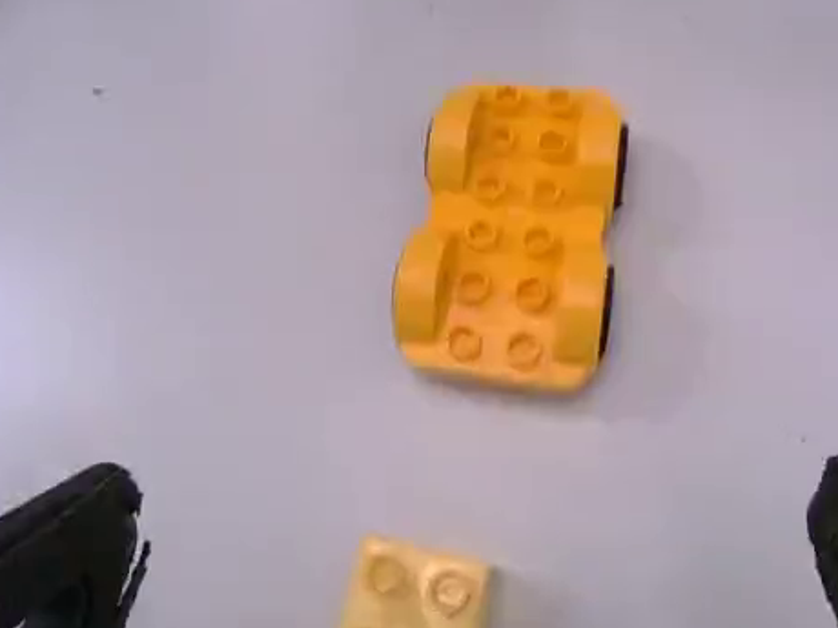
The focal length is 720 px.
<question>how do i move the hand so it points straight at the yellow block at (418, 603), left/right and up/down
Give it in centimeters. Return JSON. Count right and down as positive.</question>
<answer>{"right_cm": -1.4, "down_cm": 7.9}</answer>
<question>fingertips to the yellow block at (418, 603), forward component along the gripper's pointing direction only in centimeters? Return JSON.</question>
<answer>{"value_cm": 4.4}</answer>
